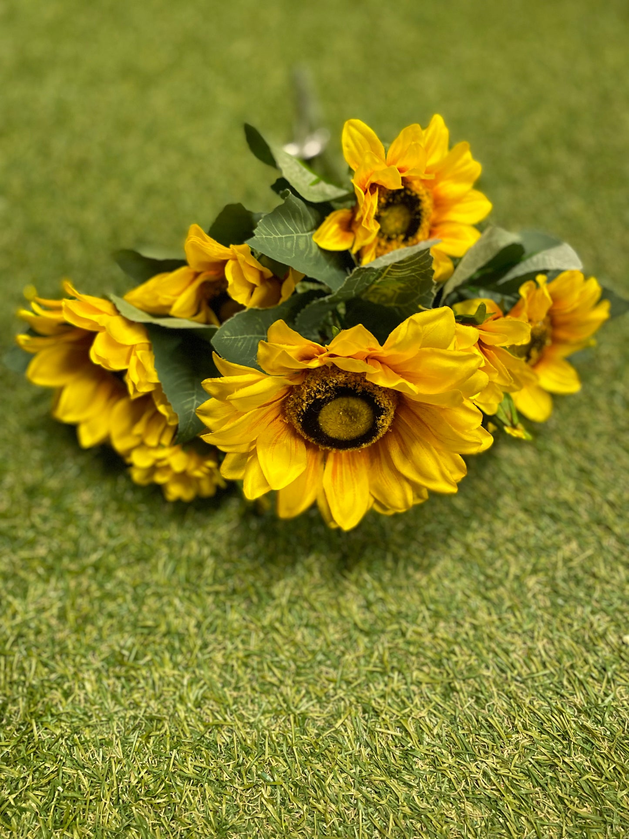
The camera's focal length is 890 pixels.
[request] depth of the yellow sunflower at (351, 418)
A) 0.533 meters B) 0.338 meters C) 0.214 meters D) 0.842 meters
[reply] B) 0.338 meters
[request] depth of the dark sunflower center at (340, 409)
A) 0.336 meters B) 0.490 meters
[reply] A) 0.336 meters
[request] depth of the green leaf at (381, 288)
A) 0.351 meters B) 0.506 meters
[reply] A) 0.351 meters
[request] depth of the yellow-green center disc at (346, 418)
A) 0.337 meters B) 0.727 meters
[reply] A) 0.337 meters
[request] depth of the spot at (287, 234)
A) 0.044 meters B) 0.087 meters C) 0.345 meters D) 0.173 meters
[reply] C) 0.345 meters
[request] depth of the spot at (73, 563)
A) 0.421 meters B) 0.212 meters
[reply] A) 0.421 meters
